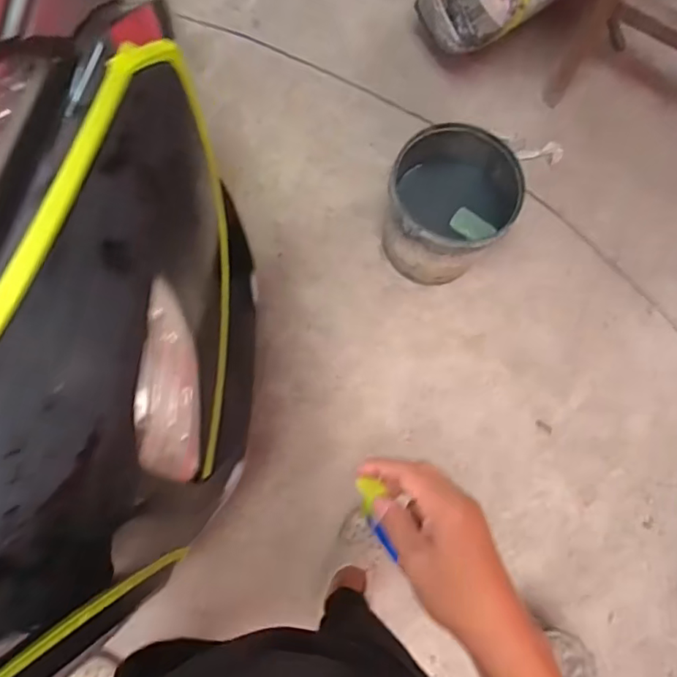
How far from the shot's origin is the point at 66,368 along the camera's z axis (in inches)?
15.06

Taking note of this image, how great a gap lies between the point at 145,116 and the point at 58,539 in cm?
36.3

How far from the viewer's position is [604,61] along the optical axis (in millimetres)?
1694

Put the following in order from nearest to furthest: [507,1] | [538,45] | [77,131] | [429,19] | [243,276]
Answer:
[77,131] → [243,276] → [507,1] → [429,19] → [538,45]

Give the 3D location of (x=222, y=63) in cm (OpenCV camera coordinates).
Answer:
(-35.4, -84.0, 161.6)

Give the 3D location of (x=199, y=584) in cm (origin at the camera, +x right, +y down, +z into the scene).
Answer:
(-31.1, 55.3, 119.0)

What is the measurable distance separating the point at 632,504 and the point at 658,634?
303 mm

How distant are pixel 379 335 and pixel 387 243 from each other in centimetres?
24.5

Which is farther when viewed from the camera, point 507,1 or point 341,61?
point 341,61

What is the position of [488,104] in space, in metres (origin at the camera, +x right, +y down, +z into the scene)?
(0.477, -0.747, 1.686)

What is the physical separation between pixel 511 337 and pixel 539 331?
0.261 ft

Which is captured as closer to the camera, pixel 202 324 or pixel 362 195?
pixel 202 324

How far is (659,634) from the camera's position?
1.28 metres

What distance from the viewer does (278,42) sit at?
5.400 ft

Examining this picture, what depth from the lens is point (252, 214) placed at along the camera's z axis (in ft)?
5.02

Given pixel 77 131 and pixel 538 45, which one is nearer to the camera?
pixel 77 131

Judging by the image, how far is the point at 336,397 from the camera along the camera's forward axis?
53.06 inches

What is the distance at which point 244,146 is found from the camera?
1592mm

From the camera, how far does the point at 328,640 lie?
0.49 m

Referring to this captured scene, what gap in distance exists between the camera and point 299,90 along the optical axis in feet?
5.35

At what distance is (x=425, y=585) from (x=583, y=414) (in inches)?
46.92

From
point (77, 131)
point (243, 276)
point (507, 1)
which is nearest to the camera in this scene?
point (77, 131)

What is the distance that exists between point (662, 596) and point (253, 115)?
1.71 metres
